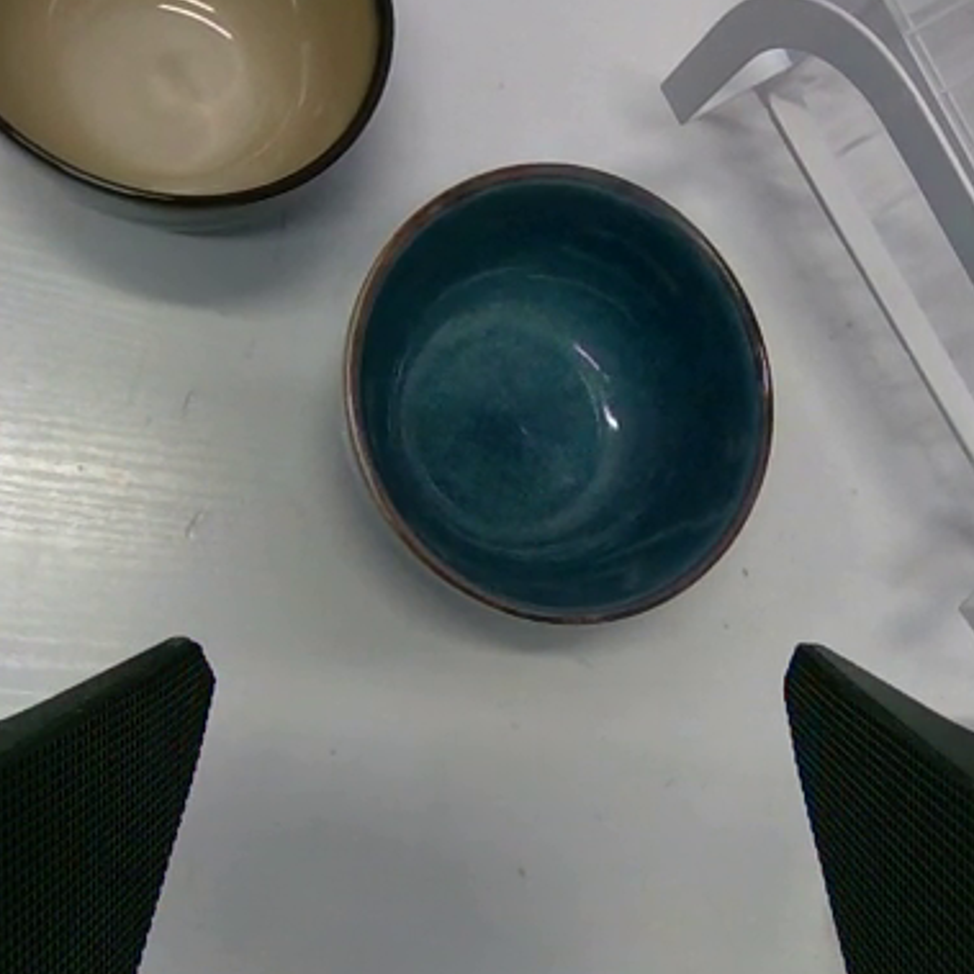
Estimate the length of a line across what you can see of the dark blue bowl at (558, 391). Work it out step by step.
Actual span ≈ 13.9 cm
Opposite edges: (558, 165), (558, 623)
Apparent span = 623 − 165 = 458 px
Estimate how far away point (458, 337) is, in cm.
34.9
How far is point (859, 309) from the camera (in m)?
0.426
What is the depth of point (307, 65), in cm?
31.4
